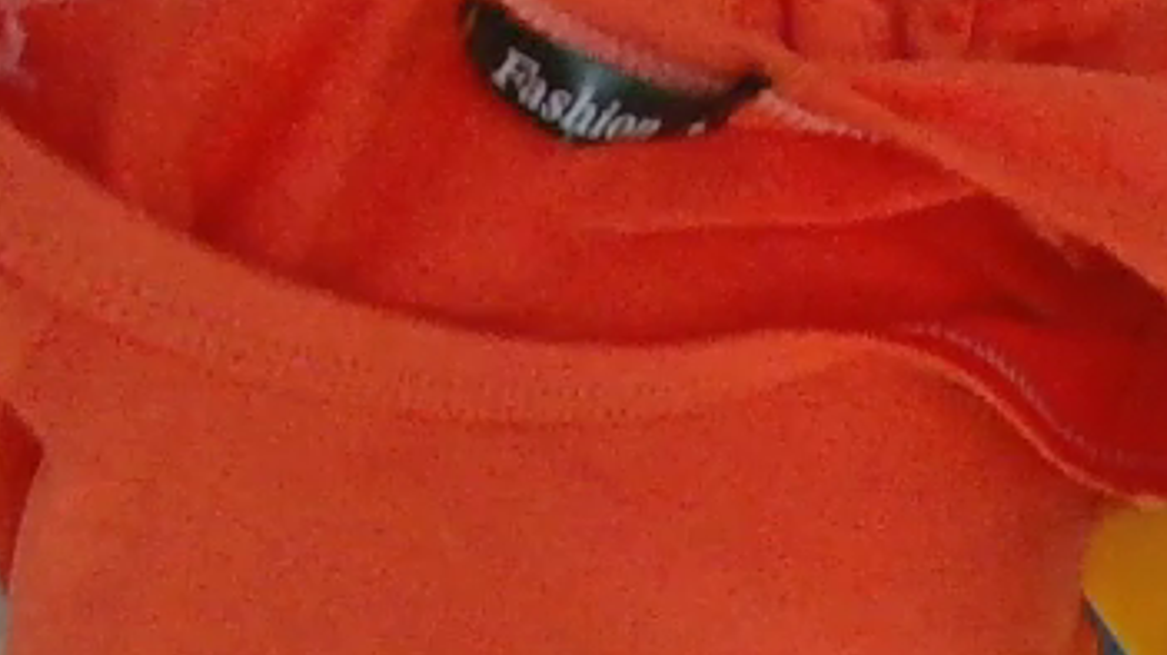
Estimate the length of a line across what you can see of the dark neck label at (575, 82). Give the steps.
Actual size ~ 3.8 cm
Opposite edges: (469, 52), (718, 123)
Apparent size = sqrt((718 - 469)**2 + (123 - 52)**2) = 259 px
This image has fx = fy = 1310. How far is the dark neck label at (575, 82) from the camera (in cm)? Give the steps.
Depth = focal length * actual size / apparent size = 1310 * 3.8 / 259 = 19.2 cm
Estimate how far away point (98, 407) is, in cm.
17.1
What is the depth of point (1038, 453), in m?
0.233
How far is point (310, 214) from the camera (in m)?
0.181
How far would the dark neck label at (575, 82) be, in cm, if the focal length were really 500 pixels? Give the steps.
Depth = focal length * actual size / apparent size = 500 * 3.8 / 259 = 7.3 cm
